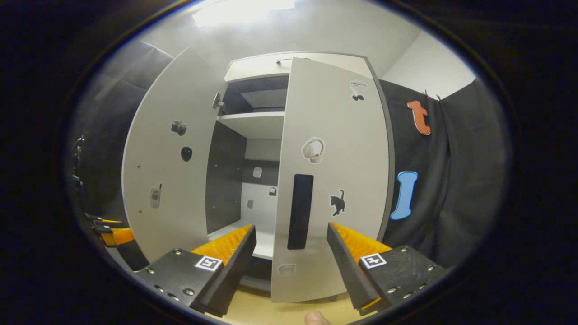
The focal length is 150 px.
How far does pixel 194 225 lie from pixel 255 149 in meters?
0.473

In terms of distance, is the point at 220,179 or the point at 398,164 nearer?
the point at 220,179

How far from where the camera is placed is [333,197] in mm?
261

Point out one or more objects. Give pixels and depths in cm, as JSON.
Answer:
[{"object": "white cabinet shelf", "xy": [253, 124], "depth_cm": 46.3}]

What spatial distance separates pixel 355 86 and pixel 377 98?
76mm

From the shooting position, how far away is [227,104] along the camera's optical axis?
0.428 m

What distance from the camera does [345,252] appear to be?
87mm

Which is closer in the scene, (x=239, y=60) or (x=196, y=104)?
(x=196, y=104)

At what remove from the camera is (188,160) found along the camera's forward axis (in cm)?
29.2

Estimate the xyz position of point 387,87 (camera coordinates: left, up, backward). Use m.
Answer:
(-0.615, 0.558, -0.628)

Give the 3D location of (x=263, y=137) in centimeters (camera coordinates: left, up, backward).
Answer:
(11.7, 14.6, -63.2)

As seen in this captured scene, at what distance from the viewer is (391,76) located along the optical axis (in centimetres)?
114.9

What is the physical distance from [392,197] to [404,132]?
1.890ft

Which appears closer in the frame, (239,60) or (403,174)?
(239,60)

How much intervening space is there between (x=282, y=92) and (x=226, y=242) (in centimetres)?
54.6

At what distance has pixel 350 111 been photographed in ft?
0.913

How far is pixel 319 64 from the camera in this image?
0.267 metres

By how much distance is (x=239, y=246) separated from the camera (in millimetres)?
97
